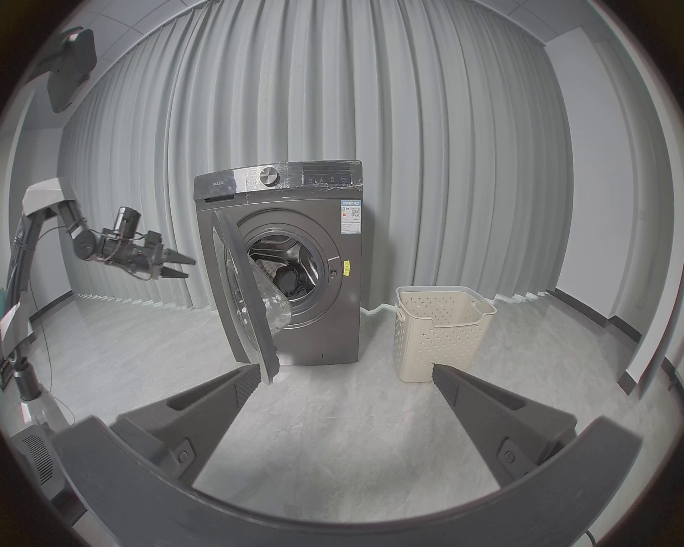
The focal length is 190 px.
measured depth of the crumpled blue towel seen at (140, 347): can't see any crumpled blue towel
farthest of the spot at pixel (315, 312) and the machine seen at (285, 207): the spot at pixel (315, 312)
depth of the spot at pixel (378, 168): 960 mm
